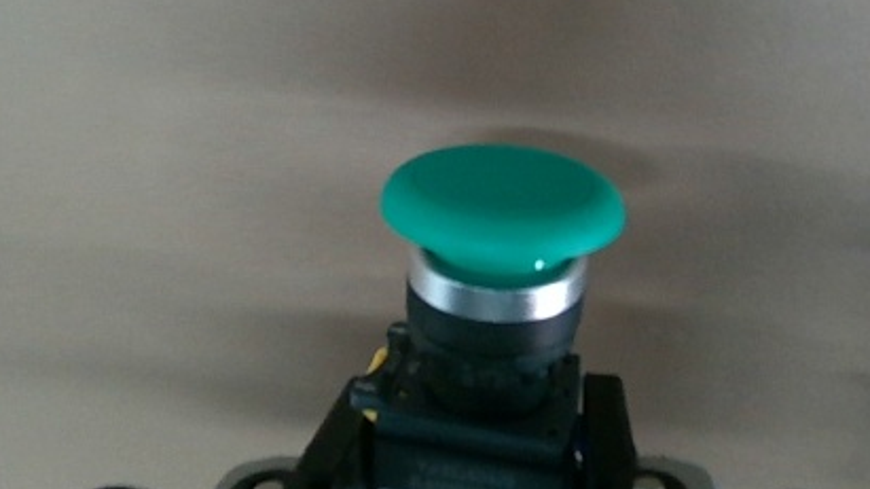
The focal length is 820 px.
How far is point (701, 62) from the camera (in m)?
0.172
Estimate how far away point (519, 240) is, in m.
0.125
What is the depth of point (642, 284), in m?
0.184
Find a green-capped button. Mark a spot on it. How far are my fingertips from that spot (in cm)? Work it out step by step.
Where the fingertips would meet: at (486, 426), depth ≈ 16.4 cm
Green-capped button: at (500, 214), depth ≈ 12.8 cm
Ahead = object depth - fingertip depth = 12.8 - 16.4 = -3.6 cm
Right of the fingertips ≈ 0.5 cm
Down from the fingertips ≈ -4.6 cm
Total distance = √(ahead² + right² + down²) = √((-3.6)² + 0.5² + (-4.6)²) = 5.9 cm
